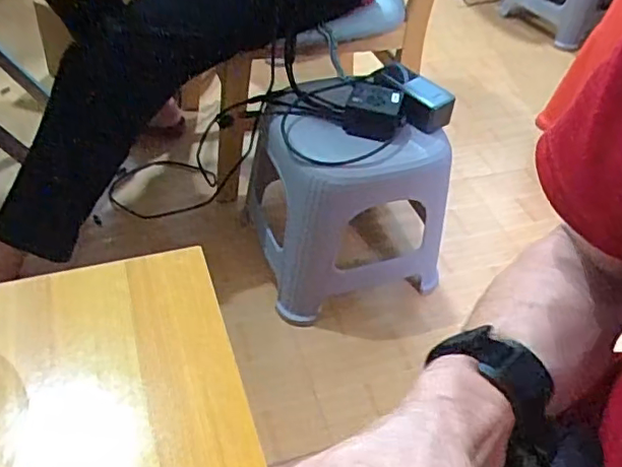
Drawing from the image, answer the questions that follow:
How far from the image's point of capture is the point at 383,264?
3.171 feet

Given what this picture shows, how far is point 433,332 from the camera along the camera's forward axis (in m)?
0.990

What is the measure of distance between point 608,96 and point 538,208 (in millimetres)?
1041

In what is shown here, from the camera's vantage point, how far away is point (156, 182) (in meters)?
1.242

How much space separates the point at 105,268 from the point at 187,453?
14.4cm

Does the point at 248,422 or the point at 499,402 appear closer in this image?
the point at 499,402

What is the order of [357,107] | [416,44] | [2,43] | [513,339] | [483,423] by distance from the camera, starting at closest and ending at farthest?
[483,423] < [513,339] < [357,107] < [416,44] < [2,43]

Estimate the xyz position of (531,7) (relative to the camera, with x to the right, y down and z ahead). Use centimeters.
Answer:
(70.6, -72.6, 185.7)

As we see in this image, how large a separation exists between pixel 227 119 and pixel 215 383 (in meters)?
0.661

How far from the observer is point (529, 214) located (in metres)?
1.246

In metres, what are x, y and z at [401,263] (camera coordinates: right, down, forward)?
(0.155, 0.051, 0.985)

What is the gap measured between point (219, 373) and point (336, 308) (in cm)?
67.3

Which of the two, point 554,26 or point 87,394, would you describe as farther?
point 554,26

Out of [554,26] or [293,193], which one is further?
[554,26]

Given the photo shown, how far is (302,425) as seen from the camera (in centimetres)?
86.0

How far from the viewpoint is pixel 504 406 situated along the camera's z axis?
25.7 centimetres

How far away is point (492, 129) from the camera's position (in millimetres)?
1463

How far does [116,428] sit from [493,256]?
0.949 metres

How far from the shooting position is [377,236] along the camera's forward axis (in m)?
1.208

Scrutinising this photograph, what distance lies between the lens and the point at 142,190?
4.094 ft

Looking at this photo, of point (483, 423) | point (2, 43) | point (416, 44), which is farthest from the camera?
point (2, 43)

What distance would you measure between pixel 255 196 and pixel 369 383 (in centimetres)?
40.5

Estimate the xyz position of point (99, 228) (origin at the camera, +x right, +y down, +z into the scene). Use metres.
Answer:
(-0.423, -0.009, 1.154)
